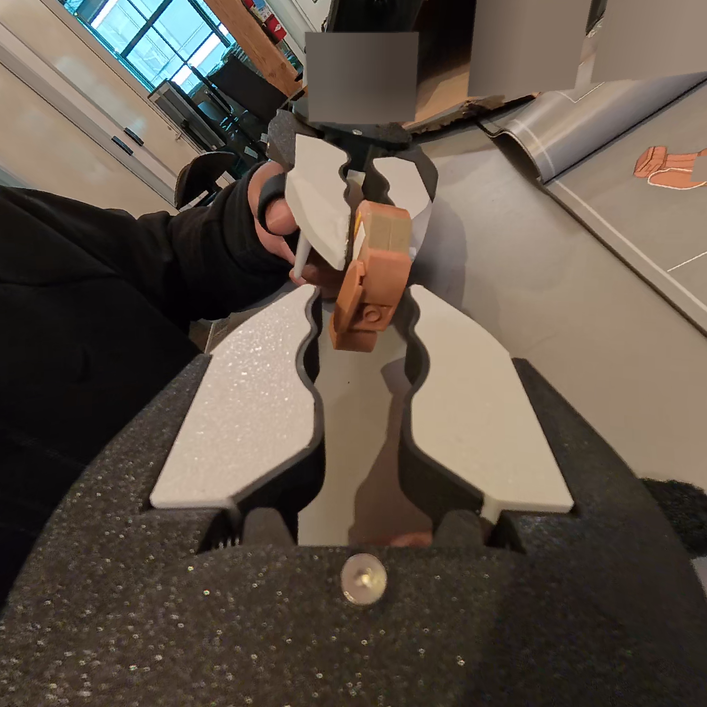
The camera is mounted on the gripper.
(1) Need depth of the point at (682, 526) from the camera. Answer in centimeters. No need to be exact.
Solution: about 11 cm
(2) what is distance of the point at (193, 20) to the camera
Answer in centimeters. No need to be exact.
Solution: about 401 cm
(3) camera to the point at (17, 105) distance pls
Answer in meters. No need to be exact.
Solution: about 2.29 m
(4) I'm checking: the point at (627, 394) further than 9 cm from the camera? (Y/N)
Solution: Y
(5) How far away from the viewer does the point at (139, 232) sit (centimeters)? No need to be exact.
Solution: about 37 cm
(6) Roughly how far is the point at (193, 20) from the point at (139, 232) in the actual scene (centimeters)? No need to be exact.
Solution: about 541 cm
